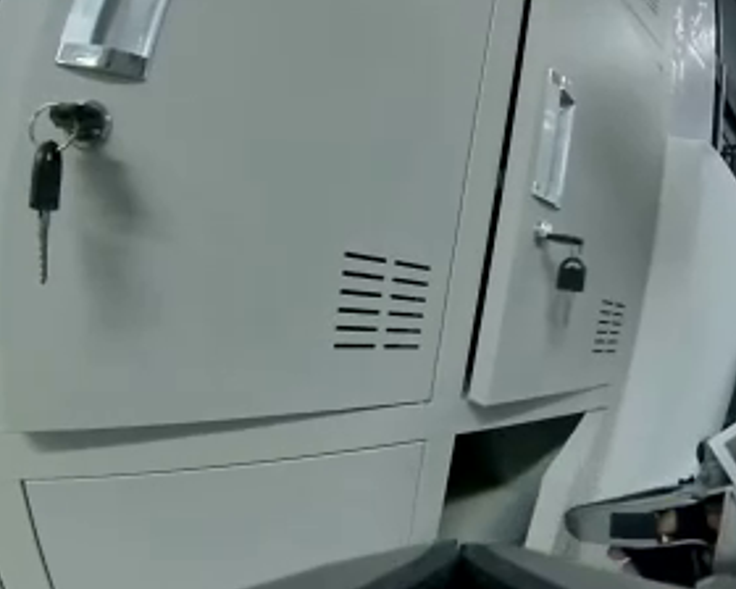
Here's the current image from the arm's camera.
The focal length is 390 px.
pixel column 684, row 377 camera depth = 17.6 inches
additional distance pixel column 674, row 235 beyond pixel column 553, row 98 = 5.3 inches
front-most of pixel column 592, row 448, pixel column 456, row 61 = Pixel column 456, row 61
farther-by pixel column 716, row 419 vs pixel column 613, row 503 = 14.2 inches
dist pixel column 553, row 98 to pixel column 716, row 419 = 30.1 inches
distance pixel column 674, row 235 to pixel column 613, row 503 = 14.4 inches
